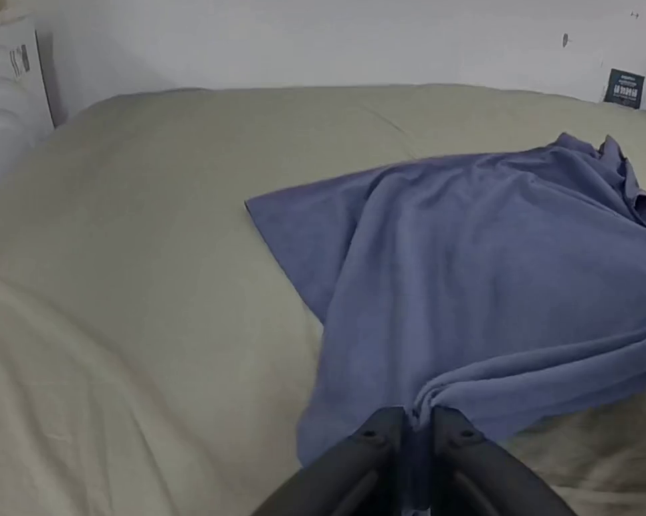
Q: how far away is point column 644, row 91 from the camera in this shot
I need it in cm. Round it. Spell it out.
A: Ninety-five centimetres
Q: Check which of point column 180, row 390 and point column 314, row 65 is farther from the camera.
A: Point column 314, row 65
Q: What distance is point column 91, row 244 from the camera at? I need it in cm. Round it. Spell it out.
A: Forty-one centimetres
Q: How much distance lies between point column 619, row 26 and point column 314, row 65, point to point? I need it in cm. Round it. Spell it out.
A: One hundred one centimetres
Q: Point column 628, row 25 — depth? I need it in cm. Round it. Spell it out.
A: Eighty-one centimetres
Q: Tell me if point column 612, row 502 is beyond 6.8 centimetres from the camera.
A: Yes
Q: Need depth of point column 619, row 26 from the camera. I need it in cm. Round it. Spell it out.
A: Eighty-two centimetres
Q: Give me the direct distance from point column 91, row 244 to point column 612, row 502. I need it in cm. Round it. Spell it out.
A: Fifty-five centimetres
